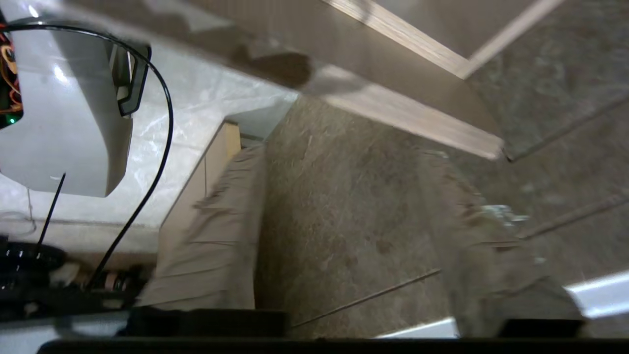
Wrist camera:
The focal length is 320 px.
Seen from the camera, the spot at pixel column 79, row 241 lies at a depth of 1243 mm.
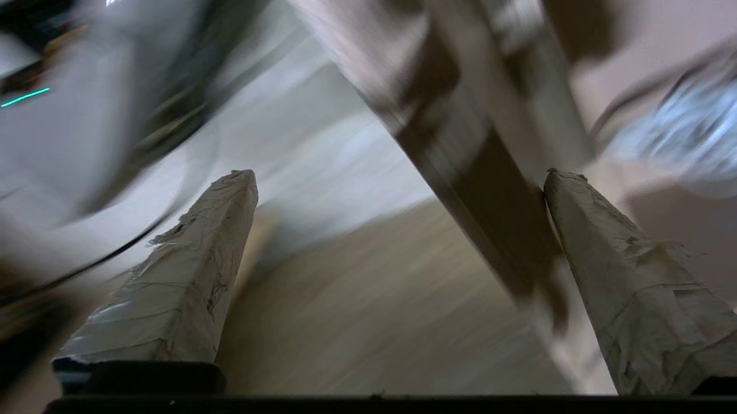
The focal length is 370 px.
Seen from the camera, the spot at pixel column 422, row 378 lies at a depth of 483 mm.
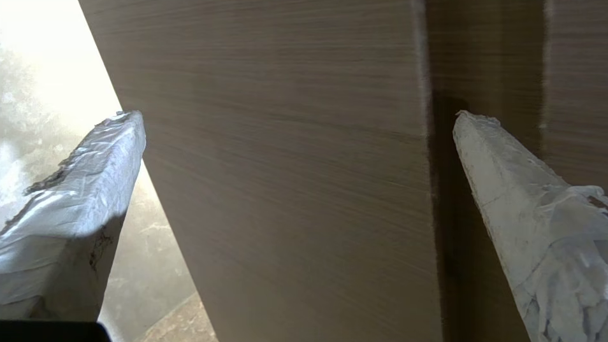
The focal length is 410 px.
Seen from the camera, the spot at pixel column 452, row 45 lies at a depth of 120 mm.
